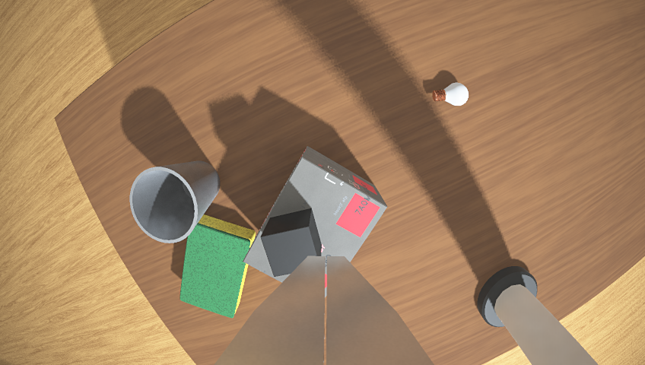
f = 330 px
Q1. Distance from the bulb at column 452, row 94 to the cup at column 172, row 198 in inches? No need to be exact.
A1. About 13 inches apart.

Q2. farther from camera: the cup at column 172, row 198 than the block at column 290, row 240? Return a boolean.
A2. True

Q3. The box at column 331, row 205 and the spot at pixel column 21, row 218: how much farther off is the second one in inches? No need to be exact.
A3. The spot at pixel column 21, row 218 is 30 inches farther back.

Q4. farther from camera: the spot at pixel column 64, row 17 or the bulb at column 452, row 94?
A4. the spot at pixel column 64, row 17

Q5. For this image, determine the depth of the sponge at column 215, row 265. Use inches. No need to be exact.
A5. Looks like 14 inches.

